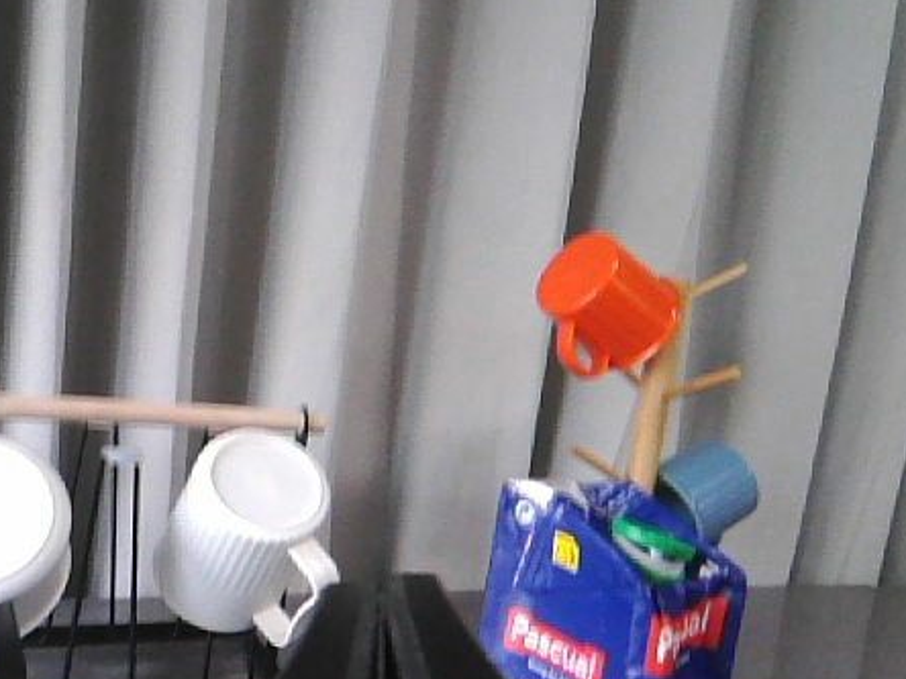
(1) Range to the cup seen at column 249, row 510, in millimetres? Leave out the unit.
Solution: 516
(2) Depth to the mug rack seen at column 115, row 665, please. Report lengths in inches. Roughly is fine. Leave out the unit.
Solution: 24
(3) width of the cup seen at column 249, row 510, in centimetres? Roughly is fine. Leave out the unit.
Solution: 9
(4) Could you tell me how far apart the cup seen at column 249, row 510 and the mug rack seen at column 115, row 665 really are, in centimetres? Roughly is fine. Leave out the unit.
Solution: 17
